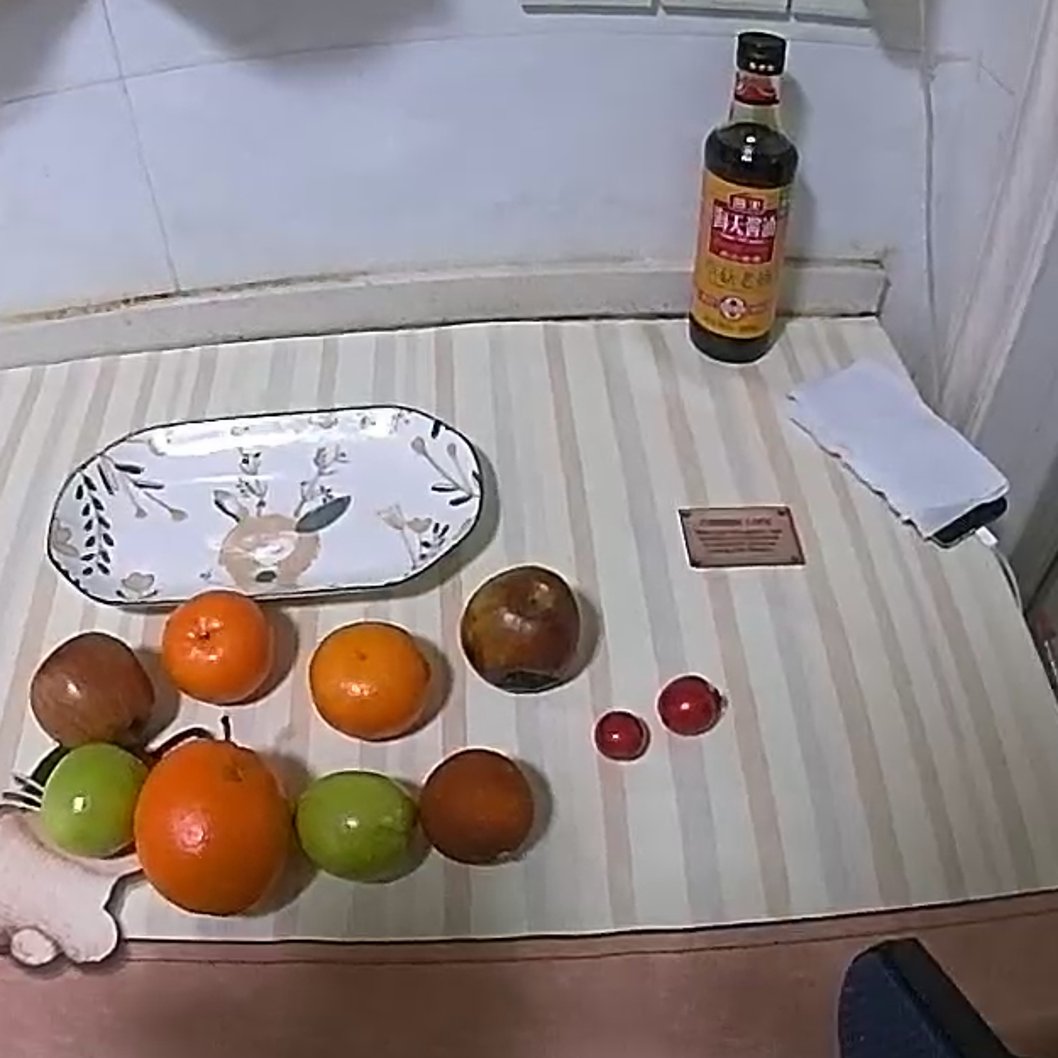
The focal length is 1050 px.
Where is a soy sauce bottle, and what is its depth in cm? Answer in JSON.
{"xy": [745, 158], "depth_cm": 59.4}
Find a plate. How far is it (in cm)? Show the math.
Location: (341, 501)
Edges: (49, 523), (481, 490)
Size in pixels = √((481 − 49)² + (523 − 490)²) = 433 px
Physical size ≈ 27.6 cm
Depth = focal length × physical size / size in pixels = 1050 × 27.6 / 433 = 66.9 cm
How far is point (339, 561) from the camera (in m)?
0.628
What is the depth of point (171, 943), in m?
0.500
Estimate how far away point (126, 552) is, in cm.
64.7
